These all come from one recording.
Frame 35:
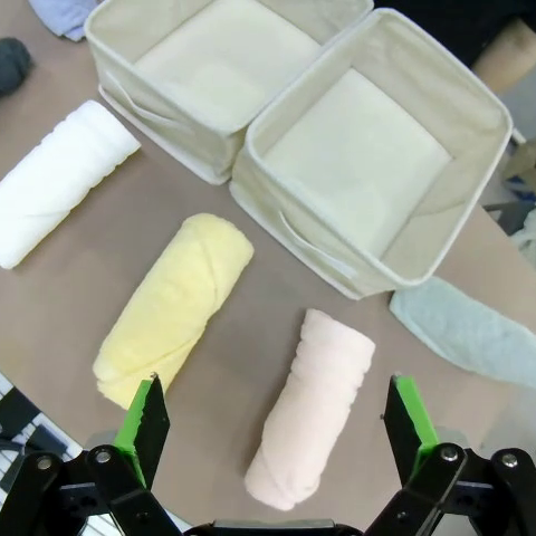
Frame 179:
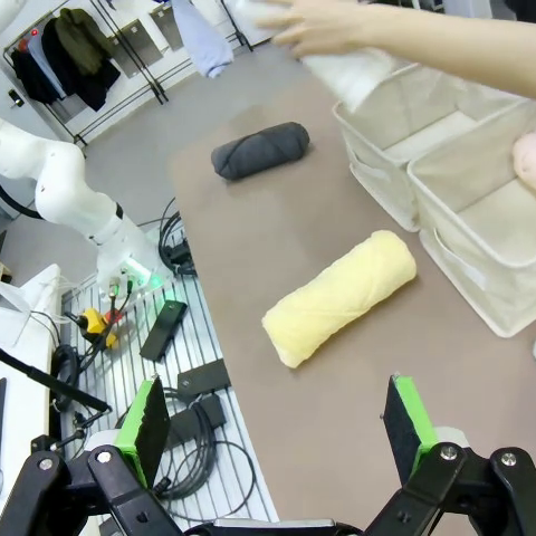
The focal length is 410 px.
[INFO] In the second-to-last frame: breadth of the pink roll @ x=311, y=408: 82 millimetres
